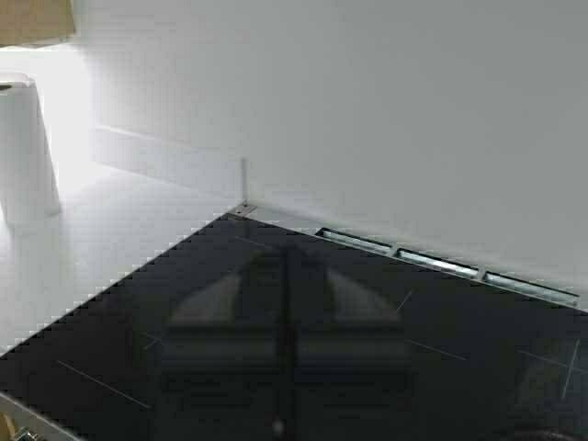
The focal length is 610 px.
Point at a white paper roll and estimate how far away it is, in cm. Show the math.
Pixel: (23, 152)
Edges: (28, 78), (28, 220)
Size in the image = 220 - 78 = 142 px
True size ≈ 23.4 cm
Depth = focal length × true size / size in the image = 610 × 23.4 / 142 = 100.5 cm
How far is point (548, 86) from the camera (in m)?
0.761
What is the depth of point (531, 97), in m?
0.776
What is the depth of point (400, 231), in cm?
96.2
